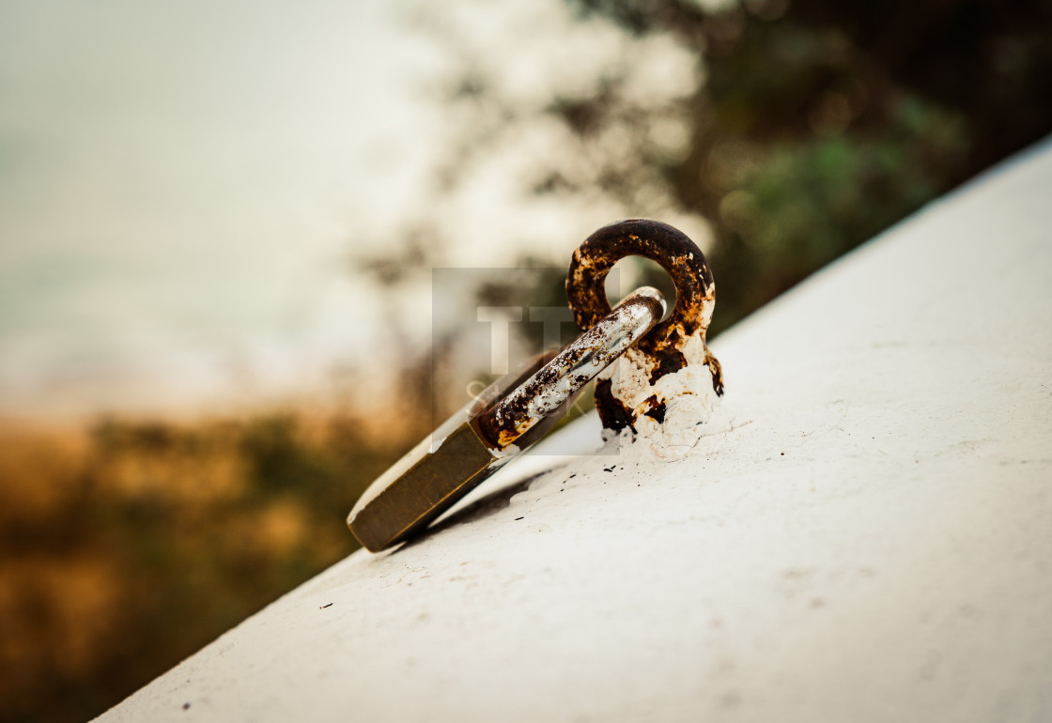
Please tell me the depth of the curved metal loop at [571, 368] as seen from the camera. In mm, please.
108 mm
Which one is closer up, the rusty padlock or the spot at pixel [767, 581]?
the spot at pixel [767, 581]
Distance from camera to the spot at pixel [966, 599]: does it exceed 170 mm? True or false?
false
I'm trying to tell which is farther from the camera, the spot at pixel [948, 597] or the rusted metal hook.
the rusted metal hook
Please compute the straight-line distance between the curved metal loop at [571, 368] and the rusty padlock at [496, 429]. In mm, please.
15 mm
